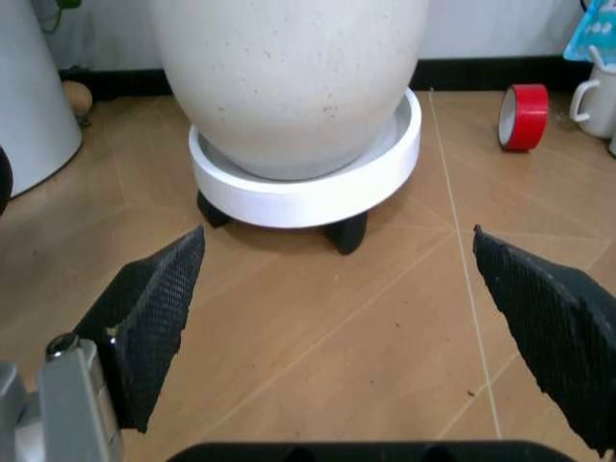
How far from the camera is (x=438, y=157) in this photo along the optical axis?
625 millimetres

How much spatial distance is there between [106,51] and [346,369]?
1058mm

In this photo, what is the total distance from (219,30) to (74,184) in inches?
22.48

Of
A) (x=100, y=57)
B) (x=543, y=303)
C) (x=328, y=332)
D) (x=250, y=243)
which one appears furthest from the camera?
(x=100, y=57)

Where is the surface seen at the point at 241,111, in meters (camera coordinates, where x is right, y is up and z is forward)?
(-0.075, 0.108, 0.362)

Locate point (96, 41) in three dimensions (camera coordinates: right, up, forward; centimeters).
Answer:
(-65.0, 45.1, 95.8)

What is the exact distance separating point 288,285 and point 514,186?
0.423m

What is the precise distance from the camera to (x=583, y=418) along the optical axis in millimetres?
78

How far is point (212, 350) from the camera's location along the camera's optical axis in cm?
39.7

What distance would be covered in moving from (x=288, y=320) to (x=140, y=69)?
34.82 inches

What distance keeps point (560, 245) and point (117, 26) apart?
1.155 m

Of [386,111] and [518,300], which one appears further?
[386,111]

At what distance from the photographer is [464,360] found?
36.0 centimetres

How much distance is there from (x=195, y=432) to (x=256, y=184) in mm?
236

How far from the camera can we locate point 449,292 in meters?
0.420

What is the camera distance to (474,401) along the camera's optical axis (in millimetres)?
331

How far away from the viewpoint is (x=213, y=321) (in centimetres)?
42.4

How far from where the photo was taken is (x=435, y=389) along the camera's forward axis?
0.343m

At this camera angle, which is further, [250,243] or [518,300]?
[250,243]

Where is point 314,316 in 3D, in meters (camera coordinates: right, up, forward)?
(0.012, -0.081, 0.416)

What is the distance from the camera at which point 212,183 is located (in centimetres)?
45.8

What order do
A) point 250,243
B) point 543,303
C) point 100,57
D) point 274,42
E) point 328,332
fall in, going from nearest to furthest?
point 543,303
point 274,42
point 328,332
point 250,243
point 100,57

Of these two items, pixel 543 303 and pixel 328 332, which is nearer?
pixel 543 303
